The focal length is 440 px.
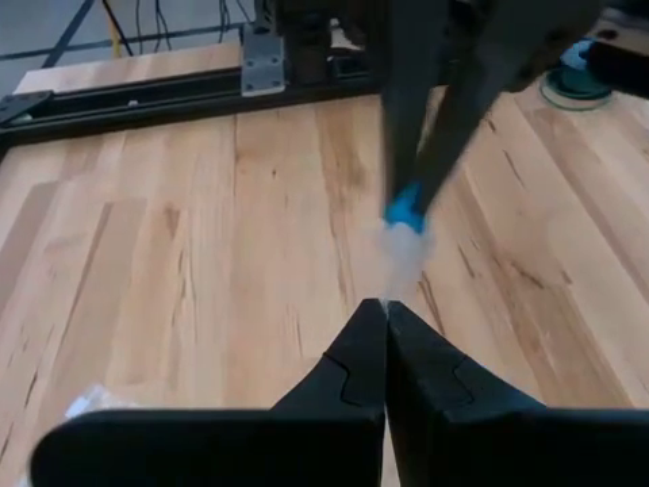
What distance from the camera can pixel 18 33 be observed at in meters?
2.54

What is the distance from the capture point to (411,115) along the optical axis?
0.13 metres

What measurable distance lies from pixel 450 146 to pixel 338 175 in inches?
11.98

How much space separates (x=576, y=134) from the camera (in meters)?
0.43

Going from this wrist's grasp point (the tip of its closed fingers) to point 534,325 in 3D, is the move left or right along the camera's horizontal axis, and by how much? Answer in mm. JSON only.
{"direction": "right", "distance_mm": 136}

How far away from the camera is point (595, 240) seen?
347 mm

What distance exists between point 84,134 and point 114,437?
1.868ft

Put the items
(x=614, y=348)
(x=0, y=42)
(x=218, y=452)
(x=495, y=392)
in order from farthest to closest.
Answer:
1. (x=0, y=42)
2. (x=614, y=348)
3. (x=495, y=392)
4. (x=218, y=452)

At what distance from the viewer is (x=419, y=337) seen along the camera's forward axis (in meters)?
0.08

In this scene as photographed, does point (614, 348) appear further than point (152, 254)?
No

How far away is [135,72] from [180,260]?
347 mm

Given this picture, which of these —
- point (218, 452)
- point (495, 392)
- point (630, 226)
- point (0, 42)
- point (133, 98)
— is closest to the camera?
point (218, 452)

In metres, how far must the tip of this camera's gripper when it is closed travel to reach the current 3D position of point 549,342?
0.24

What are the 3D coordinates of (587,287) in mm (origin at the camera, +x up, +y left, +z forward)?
(-33, -199, 320)

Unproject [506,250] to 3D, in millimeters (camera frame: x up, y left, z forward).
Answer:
(-6, -148, 350)

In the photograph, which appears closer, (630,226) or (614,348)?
(614,348)

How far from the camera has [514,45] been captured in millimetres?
125

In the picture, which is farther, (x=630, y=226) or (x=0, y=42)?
(x=0, y=42)

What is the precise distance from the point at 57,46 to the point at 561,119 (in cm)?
269.9

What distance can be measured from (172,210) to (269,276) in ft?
0.43

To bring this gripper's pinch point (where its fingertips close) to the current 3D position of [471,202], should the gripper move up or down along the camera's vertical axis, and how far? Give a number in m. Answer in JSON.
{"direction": "up", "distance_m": 0.057}

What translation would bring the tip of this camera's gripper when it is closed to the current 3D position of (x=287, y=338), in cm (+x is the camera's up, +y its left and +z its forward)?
(-5.0, 4.2, 21.4)

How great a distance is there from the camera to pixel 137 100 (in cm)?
54.4

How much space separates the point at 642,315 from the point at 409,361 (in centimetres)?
31.4

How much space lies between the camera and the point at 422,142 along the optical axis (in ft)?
0.43

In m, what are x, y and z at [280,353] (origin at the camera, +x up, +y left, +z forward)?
(-0.079, 0.031, 0.316)

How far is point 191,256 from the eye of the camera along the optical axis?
38.5cm
